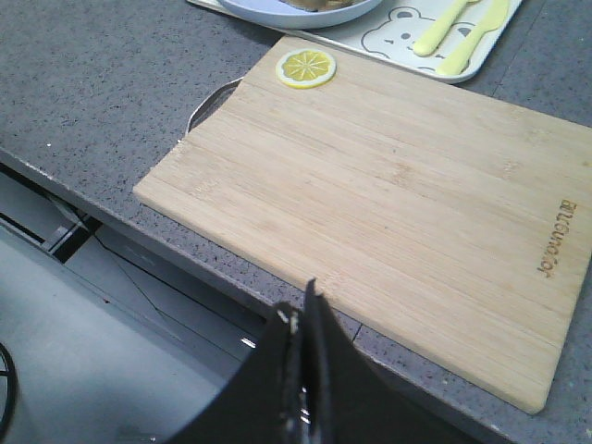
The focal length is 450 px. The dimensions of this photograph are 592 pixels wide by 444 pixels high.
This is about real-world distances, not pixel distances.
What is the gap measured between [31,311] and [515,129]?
130.1 cm

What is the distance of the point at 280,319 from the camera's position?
10.1 cm

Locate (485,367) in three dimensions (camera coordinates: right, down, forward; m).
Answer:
(0.116, 0.095, 0.278)

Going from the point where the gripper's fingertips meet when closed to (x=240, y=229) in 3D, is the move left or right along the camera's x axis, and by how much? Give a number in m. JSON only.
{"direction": "left", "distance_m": 0.043}

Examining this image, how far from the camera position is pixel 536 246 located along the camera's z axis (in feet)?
1.049

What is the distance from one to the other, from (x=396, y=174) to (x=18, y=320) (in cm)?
125.2

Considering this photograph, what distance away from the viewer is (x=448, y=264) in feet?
1.042

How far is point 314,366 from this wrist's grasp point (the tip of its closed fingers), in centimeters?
3.0

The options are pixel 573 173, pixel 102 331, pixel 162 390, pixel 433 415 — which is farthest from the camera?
pixel 102 331

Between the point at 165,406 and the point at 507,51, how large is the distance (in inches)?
40.23

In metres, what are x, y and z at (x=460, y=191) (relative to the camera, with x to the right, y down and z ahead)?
(0.128, -0.015, 0.351)

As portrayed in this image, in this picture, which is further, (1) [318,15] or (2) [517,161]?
(1) [318,15]

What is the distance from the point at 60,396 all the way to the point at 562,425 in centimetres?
117.0

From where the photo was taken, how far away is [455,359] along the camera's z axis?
0.925ft

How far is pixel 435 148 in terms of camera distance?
0.378 m

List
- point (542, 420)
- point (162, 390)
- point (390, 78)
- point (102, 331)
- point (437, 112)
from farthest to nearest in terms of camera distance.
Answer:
point (102, 331) > point (162, 390) > point (390, 78) > point (437, 112) > point (542, 420)

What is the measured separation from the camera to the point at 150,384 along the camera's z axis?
111.7 cm

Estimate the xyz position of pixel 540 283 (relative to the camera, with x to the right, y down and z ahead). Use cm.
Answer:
(16.4, 4.8, 30.5)

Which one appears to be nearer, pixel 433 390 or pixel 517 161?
pixel 433 390

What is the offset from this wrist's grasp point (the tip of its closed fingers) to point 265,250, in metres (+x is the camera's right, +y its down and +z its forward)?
(-0.024, -0.003, 0.219)

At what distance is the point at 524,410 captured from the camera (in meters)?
0.272

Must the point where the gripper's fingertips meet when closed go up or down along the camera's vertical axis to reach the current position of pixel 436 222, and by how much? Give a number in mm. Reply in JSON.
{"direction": "up", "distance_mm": 24}

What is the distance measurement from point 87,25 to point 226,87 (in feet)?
0.721

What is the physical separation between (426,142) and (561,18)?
0.835ft

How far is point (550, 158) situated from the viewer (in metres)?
0.362

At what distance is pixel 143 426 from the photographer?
1.065 metres

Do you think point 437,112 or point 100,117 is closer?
point 437,112
